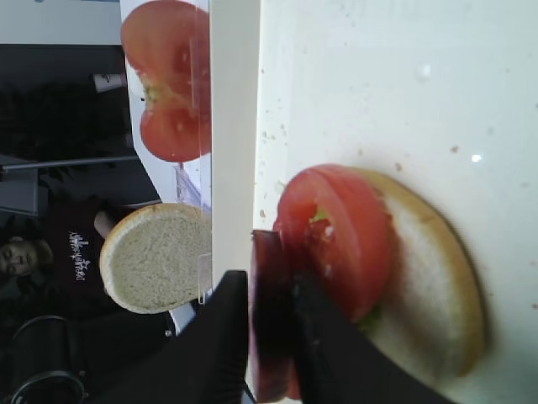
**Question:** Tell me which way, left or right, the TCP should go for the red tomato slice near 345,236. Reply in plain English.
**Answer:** That's right.

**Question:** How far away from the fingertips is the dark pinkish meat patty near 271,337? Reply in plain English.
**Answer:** 0.6 inches from the fingertips.

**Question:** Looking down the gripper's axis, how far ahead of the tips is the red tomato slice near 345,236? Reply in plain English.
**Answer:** Around 0.3 inches forward.

